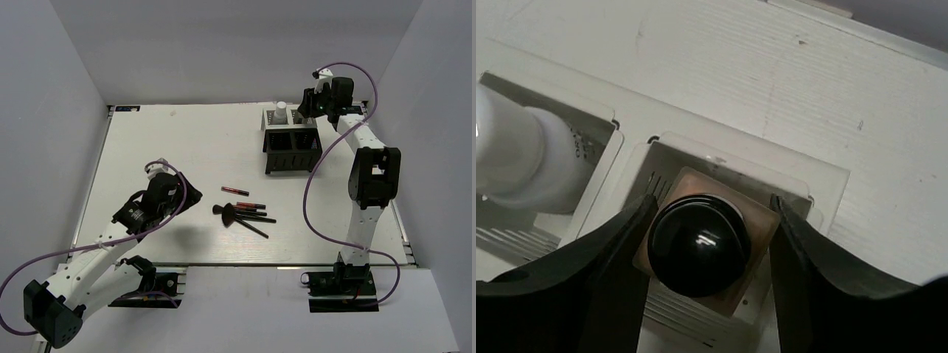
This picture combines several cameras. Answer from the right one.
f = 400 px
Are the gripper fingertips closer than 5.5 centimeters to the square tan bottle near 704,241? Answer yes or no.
yes

